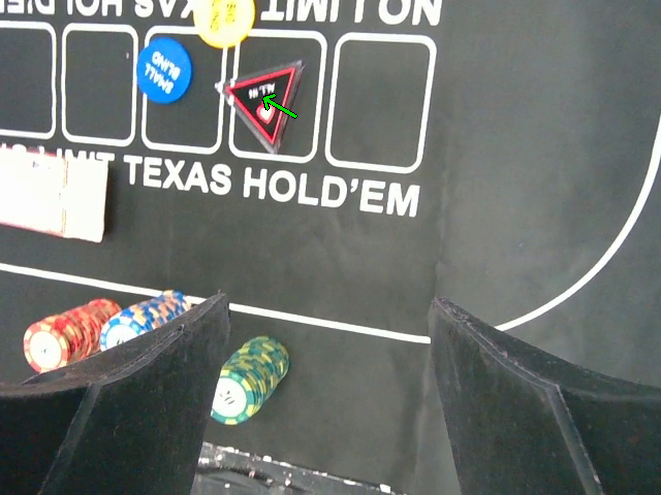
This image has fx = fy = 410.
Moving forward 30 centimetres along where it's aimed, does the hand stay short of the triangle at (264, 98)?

Nope.

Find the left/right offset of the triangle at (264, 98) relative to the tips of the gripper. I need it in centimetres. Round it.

5 centimetres to the left or so.

